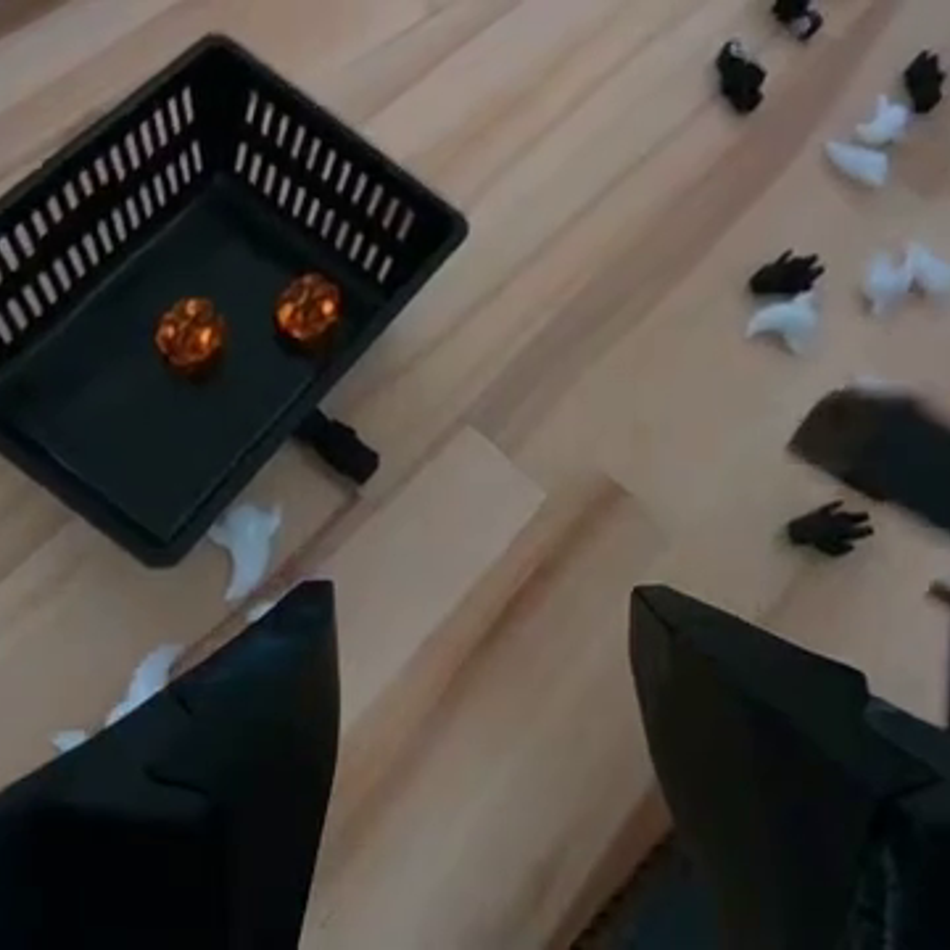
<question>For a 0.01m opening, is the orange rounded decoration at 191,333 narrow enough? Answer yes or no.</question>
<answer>no</answer>
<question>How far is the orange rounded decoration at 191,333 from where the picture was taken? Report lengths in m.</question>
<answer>0.297</answer>
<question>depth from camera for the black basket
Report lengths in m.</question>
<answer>0.331</answer>
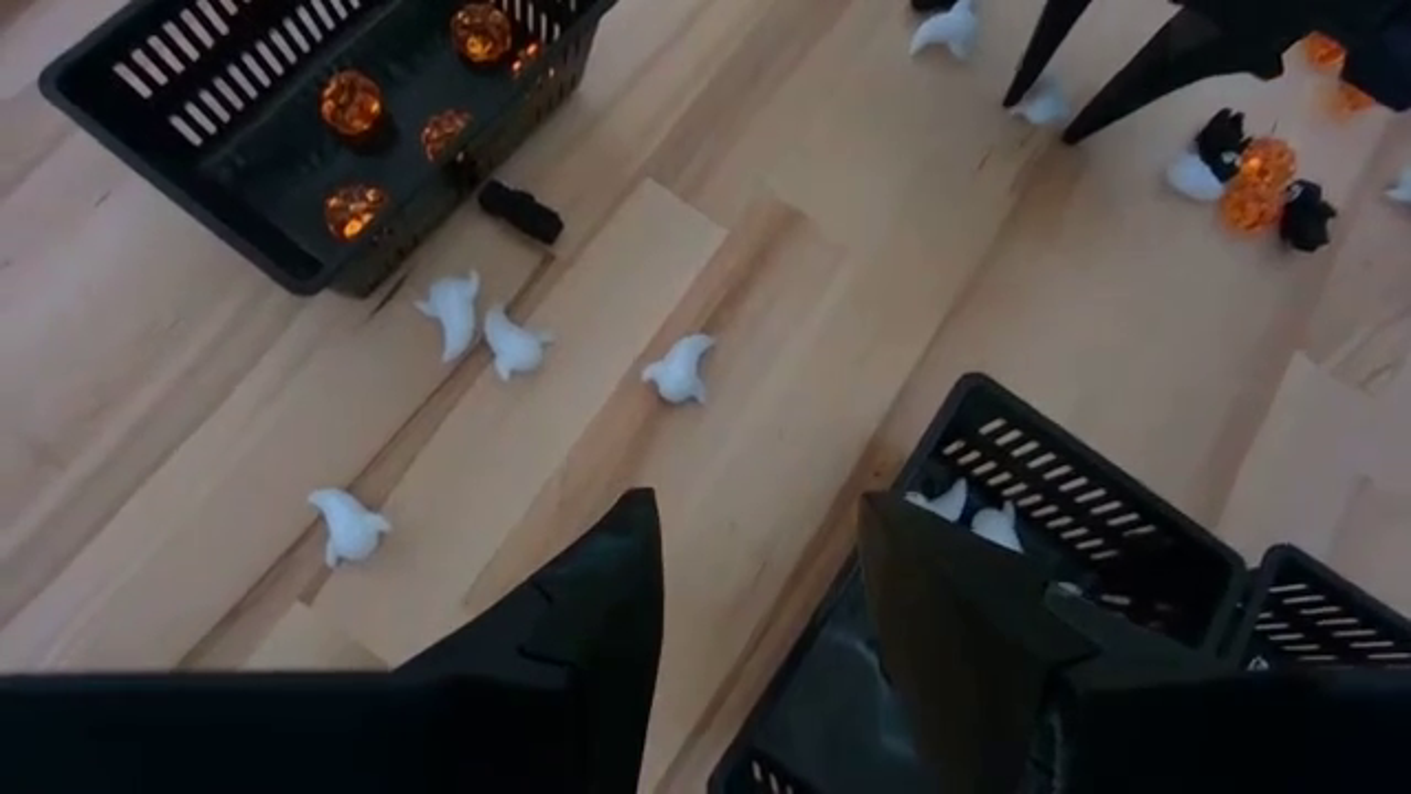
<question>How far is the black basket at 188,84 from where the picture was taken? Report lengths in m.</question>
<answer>0.251</answer>
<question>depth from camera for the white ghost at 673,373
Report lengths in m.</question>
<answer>0.267</answer>
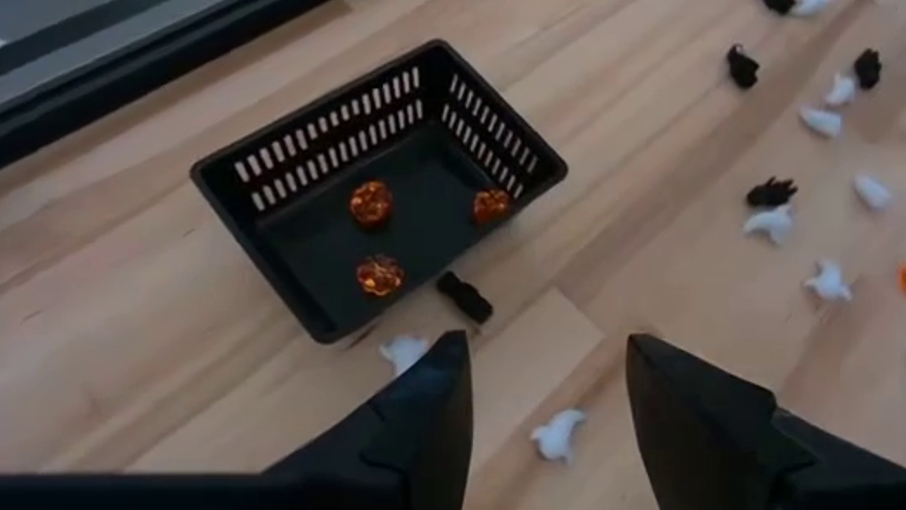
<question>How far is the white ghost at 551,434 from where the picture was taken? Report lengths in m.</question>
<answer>0.287</answer>
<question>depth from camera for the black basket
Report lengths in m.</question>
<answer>0.354</answer>
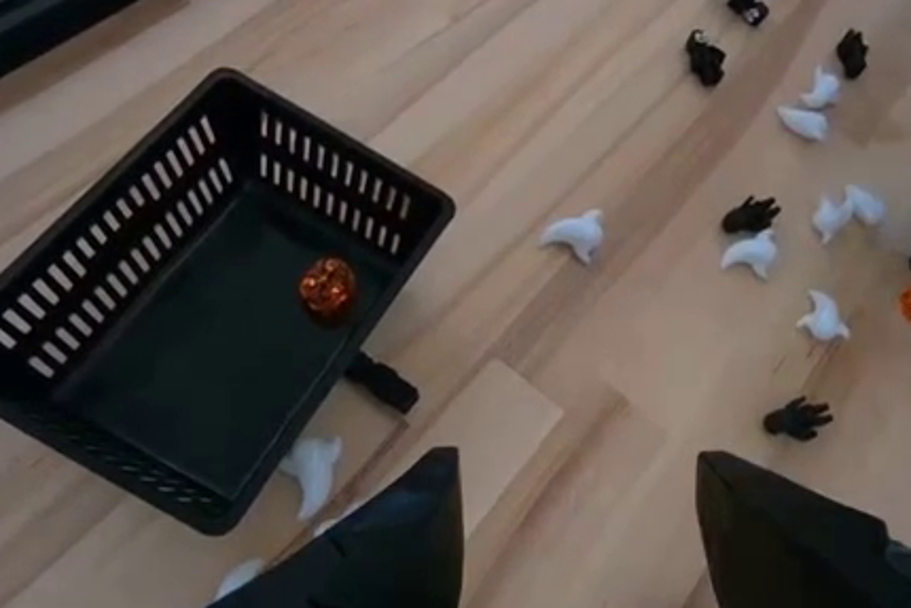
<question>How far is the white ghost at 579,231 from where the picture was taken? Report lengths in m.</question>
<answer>0.346</answer>
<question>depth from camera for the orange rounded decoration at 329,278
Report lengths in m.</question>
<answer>0.300</answer>
